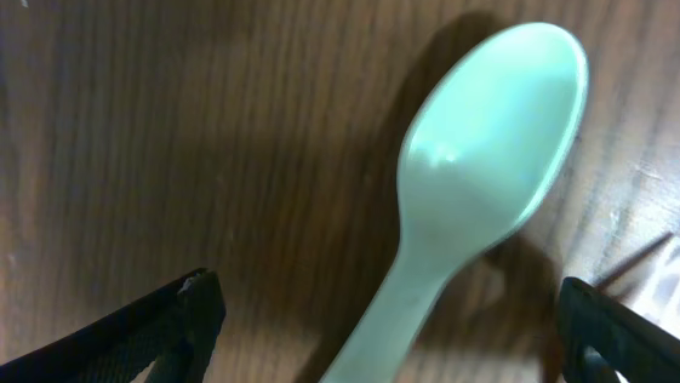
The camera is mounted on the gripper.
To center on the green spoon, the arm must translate right.
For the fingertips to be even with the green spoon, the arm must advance 0.014 m.
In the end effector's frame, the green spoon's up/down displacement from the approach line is 0.038 m up.
